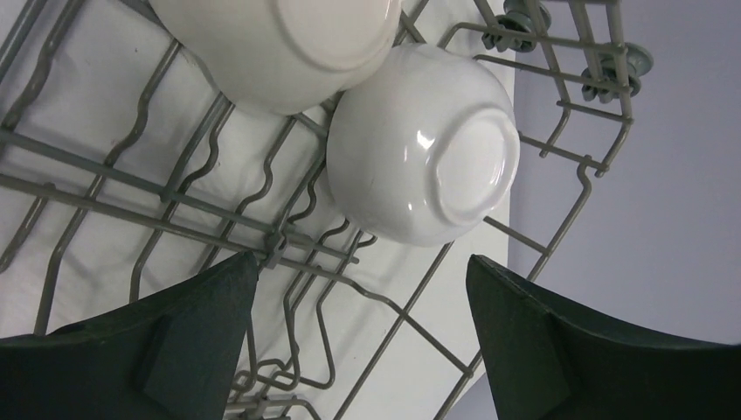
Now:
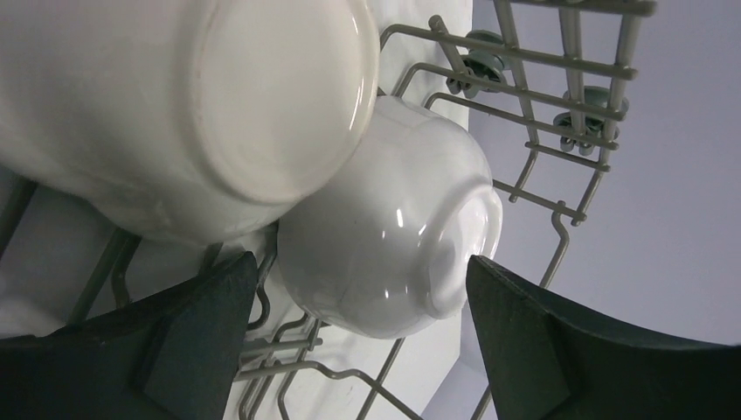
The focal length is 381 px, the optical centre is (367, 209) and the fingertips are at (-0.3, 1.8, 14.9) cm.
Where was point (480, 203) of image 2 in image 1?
[493, 126]
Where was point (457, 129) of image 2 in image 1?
[482, 66]
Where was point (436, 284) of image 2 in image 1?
[448, 194]
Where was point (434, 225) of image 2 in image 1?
[444, 137]
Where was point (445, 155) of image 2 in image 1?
[462, 82]
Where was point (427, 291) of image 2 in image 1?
[441, 200]
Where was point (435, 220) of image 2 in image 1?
[445, 134]
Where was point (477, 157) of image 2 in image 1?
[492, 88]
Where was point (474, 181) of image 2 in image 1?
[487, 104]
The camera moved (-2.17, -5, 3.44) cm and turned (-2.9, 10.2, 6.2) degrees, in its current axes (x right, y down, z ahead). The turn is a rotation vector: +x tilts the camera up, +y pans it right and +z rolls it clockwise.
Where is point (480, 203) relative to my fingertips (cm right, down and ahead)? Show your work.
Match in image 1: (493, 126)
Lens distortion: small
With the camera's turn undone = (493, 126) rotated by (2.9, -10.2, -6.2) degrees = (412, 100)
Disparity in y = 100 − 203 = -103 px
Pixels from centre = 100 − 209 = -109 px
Depth = (focal length × move down − pixels from centre × move ahead) ÷ disparity = (381 × (-5) − (-109) × 3.44) ÷ (-103) = (-1905 − (-374.96)) ÷ (-103) = -1530.04 ÷ (-103) = 14.9 cm
Right of the camera = (x − centre x) × depth ÷ focal length = (480 − 367) × 14.9 ÷ 381 = 4.4 cm
Down from the camera = (y − centre y) × depth ÷ focal length = (203 − 209) × 14.9 ÷ 381 = -0.2 cm
From the fingertips = (right, down, depth) − fingertips = (4.4, -0.2, 14.9) − (-0.3, 1.8, 14.9) = (4.7, -2.0, 0.0) cm
Between the fingers? maybe
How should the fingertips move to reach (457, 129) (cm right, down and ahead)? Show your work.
Match in image 1: (482, 66)
Lens distortion: small
With the camera's turn undone = (482, 66) rotated by (2.9, -10.2, -6.2) degrees = (396, 41)
Disparity in y = 41 − 129 = -88 px
Pixels from centre = 41 − 209 = -168 px
Depth = (focal length × move down − pixels from centre × move ahead) ÷ disparity = (381 × (-5) − (-168) × 3.44) ÷ (-88) = (-1905 − (-577.92)) ÷ (-88) = -1327.08 ÷ (-88) = 15.1 cm
Right of the camera = (x − centre x) × depth ÷ focal length = (457 − 367) × 15.1 ÷ 381 = 3.6 cm
Down from the camera = (y − centre y) × depth ÷ focal length = (129 − 209) × 15.1 ÷ 381 = -3.2 cm
From the fingertips = (right, down, depth) − fingertips = (3.6, -3.2, 15.1) − (-0.3, 1.8, 14.9) = (3.9, -5.0, 0.2) cm
Between the fingers? no
